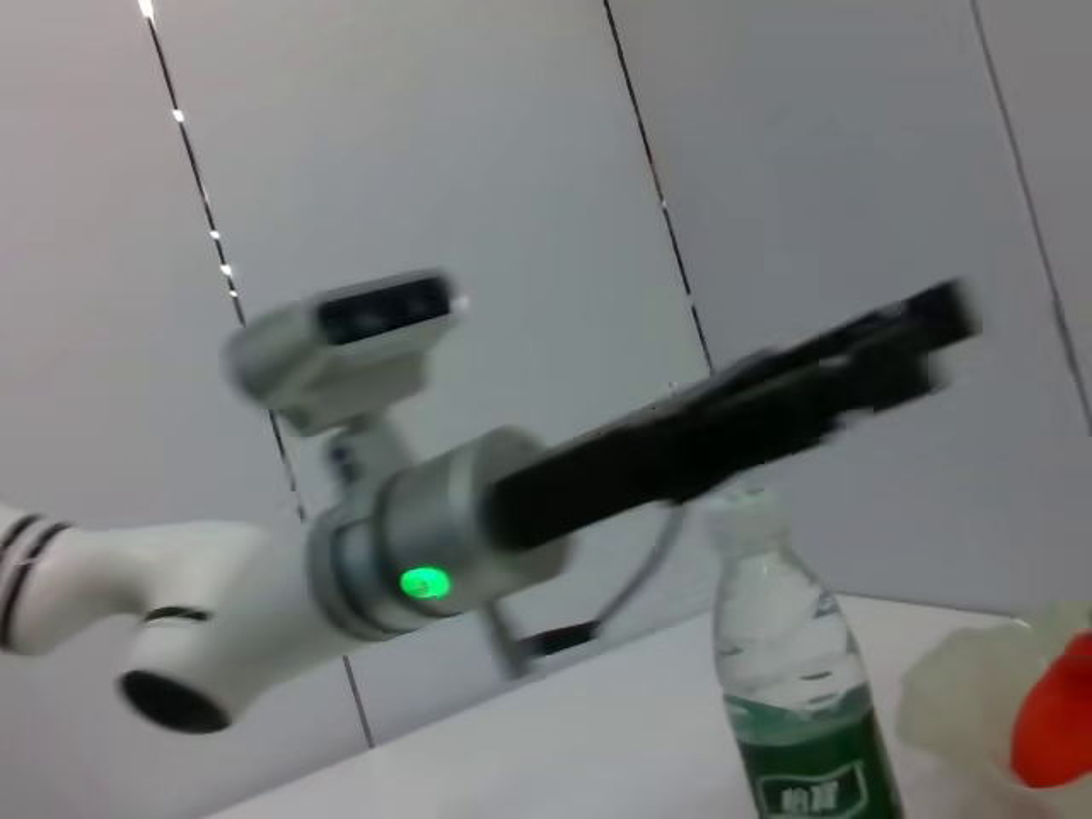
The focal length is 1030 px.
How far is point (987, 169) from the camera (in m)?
0.640
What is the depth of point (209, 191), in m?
0.872
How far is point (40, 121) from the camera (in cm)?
83.8
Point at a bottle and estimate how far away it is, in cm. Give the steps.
Location: (790, 666)
Endpoints: (720, 680), (855, 644)
Span in pixels = √((855 - 720)² + (680 - 644)²) = 140 px
True span ≈ 5.7 cm
Depth = focal length × true span / span in pixels = 1030 × 5.7 / 140 = 41.9 cm
